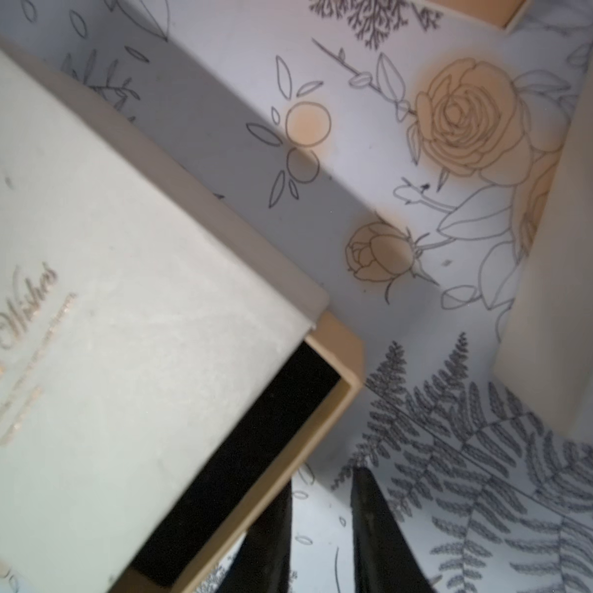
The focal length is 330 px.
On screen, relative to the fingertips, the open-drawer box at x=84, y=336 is higher.
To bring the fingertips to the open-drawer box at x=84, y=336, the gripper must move 5.2 cm left, 4.9 cm up and 0.2 cm back.
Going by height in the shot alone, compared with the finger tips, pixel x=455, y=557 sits lower.
